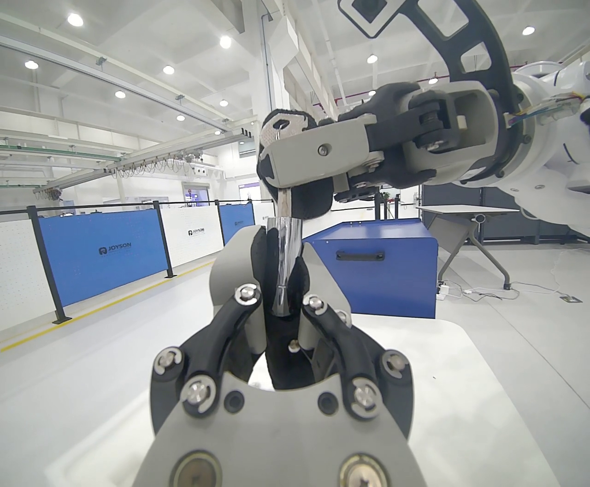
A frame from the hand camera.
- extra camera distance pixel [109, 193] compared to the shiny chrome lock near [284, 264]: 16.8 feet.
- the key near [284, 203] depth estimate: 0.4 feet.
- closer one (pixel [81, 306], pixel [200, 163]): Pixel [81, 306].
